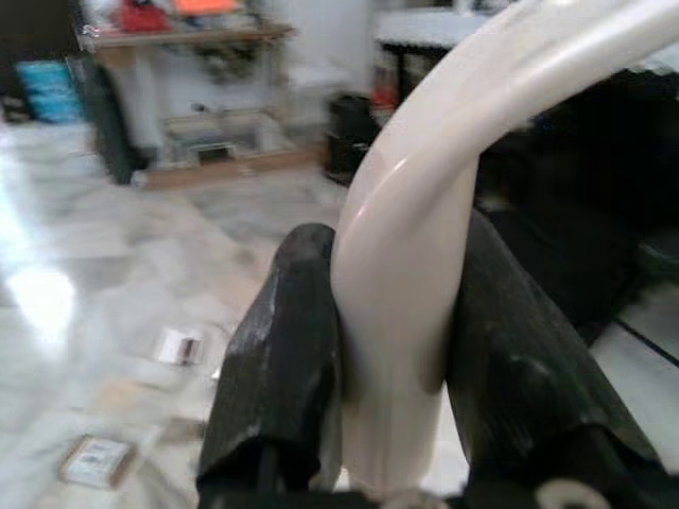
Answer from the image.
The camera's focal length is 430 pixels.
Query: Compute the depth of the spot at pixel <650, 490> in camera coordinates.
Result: 7.9 cm.
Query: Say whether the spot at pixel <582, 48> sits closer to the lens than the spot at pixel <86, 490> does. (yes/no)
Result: Yes.
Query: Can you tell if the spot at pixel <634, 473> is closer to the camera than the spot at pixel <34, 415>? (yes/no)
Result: Yes.
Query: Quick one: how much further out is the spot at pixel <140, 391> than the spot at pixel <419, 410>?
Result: 93.5 cm.
